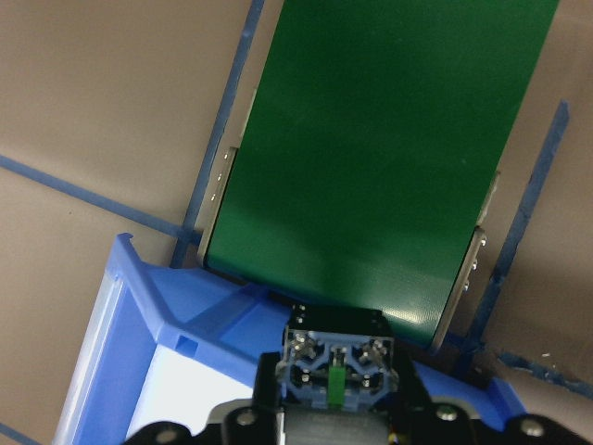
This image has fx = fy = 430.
more distant: pixel column 304, row 49 or pixel column 78, row 384: pixel column 78, row 384
more distant: pixel column 370, row 84 or pixel column 496, row 339: pixel column 496, row 339
more distant: pixel column 3, row 39 or pixel column 213, row 246: pixel column 3, row 39
pixel column 514, row 238 depth estimate (millimeters): 301
pixel column 496, row 339 ↔ pixel column 304, row 49 distance (millimeters): 239
